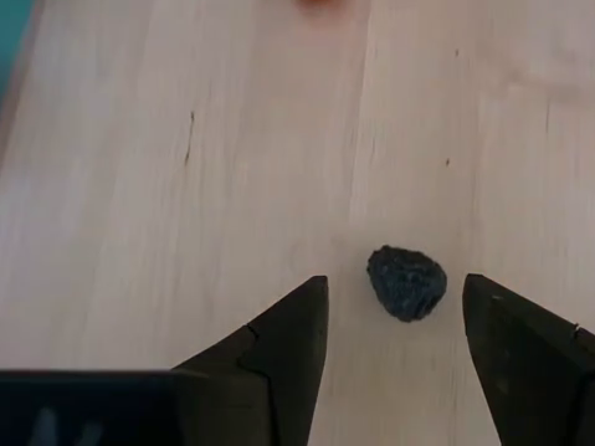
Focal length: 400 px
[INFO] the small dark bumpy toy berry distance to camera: 134 mm
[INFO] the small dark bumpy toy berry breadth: 28 mm
